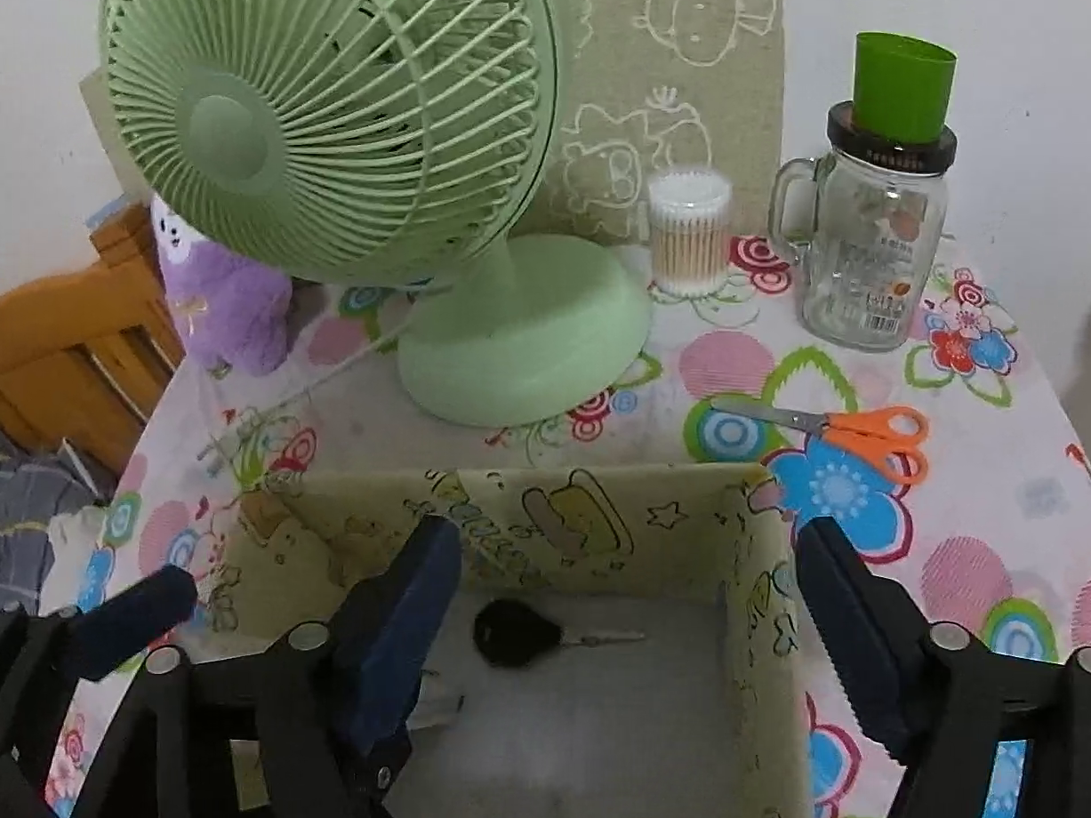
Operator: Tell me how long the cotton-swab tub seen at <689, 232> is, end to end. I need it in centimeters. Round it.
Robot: I'd guess 9 cm.
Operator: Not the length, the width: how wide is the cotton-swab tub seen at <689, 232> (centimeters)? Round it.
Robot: The cotton-swab tub seen at <689, 232>: about 5 cm.
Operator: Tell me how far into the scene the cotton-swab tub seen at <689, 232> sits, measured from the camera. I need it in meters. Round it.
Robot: About 0.34 m.
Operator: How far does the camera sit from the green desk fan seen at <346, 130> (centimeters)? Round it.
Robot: 14 cm, roughly.
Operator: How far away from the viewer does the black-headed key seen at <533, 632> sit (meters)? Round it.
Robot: I'd estimate 0.22 m.
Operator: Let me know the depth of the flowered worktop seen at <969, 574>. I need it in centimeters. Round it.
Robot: Looks like 22 cm.
